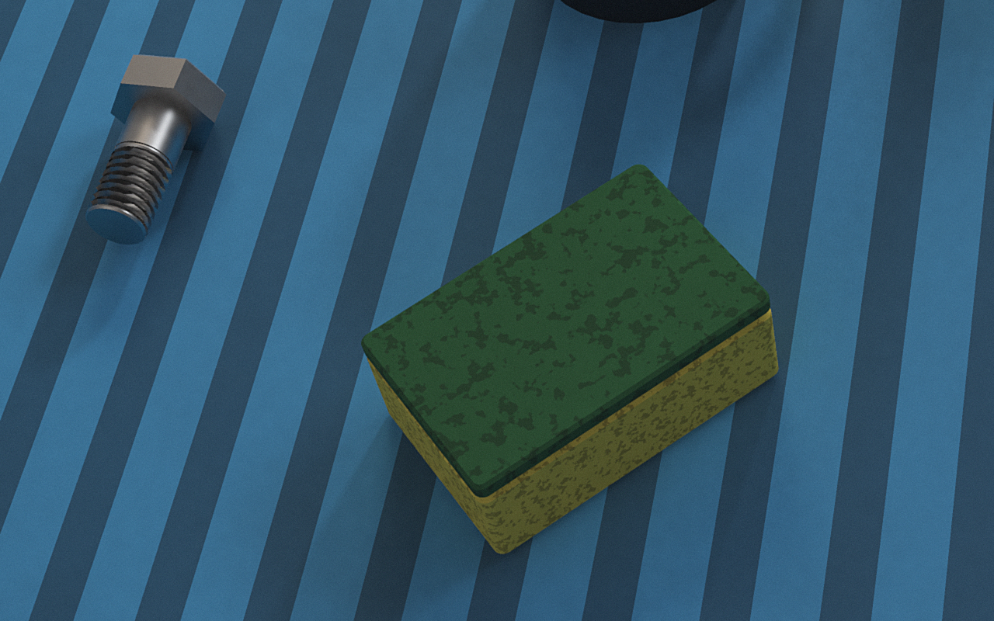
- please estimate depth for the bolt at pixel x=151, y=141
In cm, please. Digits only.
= 67
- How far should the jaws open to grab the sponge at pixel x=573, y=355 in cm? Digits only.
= 7
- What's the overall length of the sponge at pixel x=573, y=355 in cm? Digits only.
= 10
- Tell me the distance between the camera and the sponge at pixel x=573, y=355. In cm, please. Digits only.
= 58
